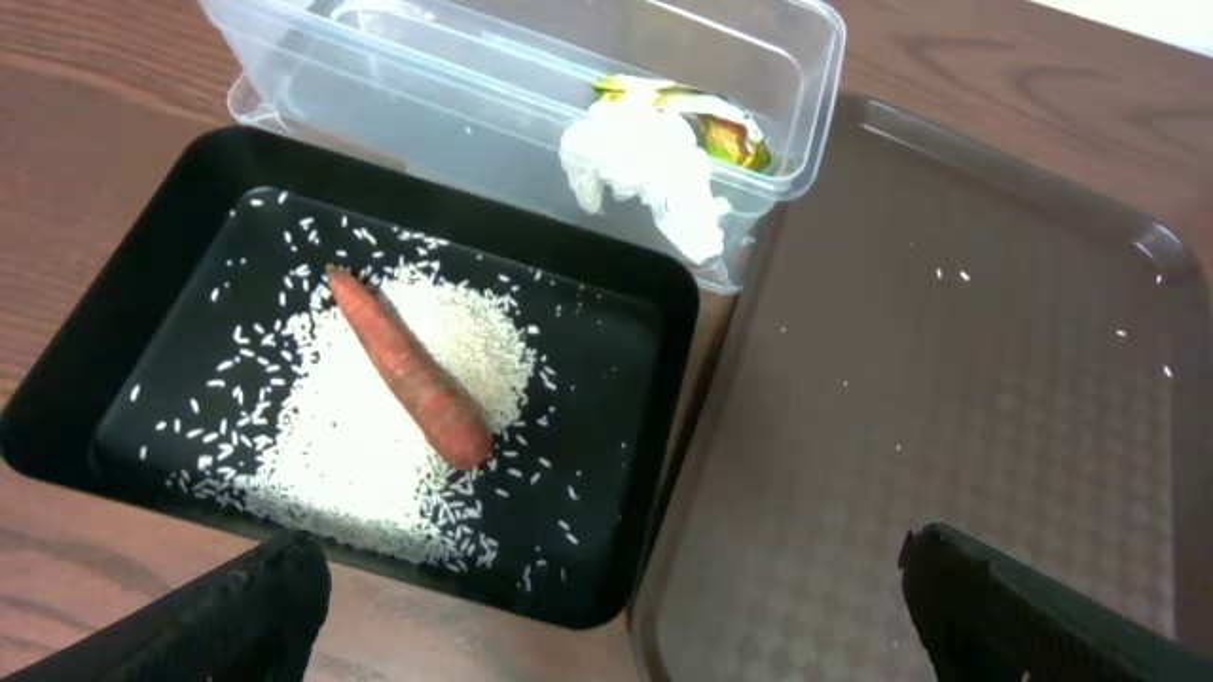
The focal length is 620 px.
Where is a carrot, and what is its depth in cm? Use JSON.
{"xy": [444, 410], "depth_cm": 28.9}
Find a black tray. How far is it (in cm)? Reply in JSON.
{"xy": [137, 309], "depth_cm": 29.9}
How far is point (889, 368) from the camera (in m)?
0.365
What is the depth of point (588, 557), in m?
0.301
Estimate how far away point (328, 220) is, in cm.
34.7
